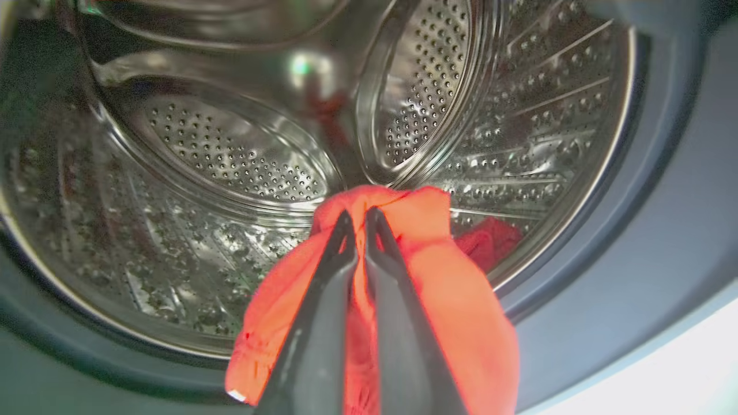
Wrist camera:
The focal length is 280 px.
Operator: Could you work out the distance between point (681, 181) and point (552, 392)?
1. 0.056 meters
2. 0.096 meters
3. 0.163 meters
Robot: 3
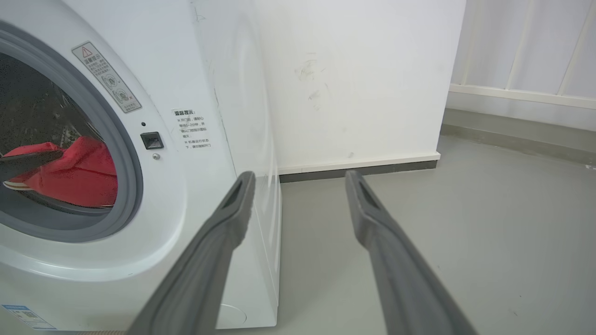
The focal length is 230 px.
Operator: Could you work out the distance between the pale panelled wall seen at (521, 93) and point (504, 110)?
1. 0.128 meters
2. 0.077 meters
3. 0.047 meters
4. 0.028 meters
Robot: 1
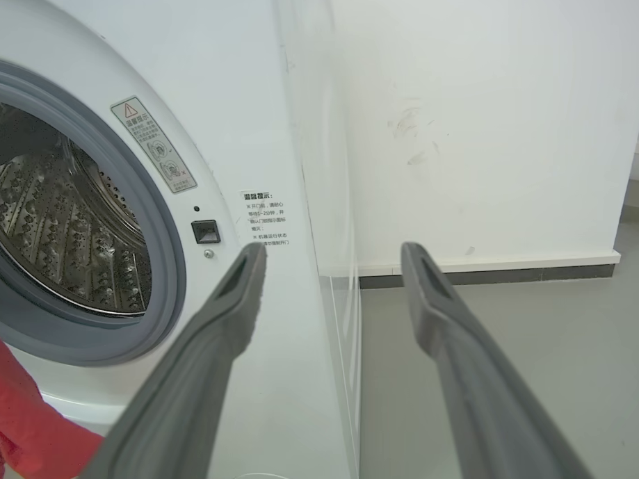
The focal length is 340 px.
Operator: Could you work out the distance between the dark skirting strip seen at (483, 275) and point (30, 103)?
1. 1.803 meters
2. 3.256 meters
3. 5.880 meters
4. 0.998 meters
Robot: 4
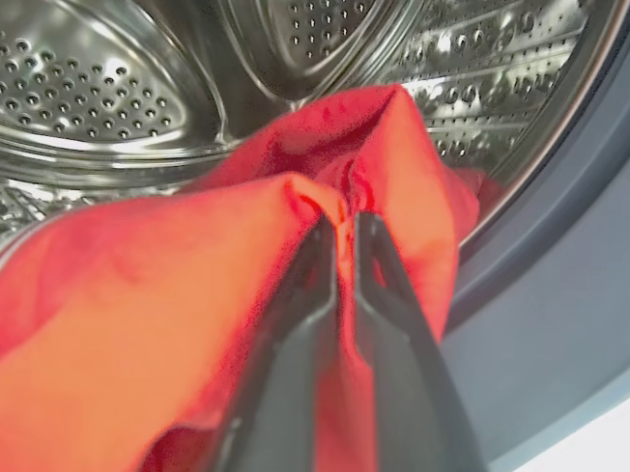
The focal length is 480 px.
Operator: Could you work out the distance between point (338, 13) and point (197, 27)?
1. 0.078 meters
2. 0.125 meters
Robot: 2
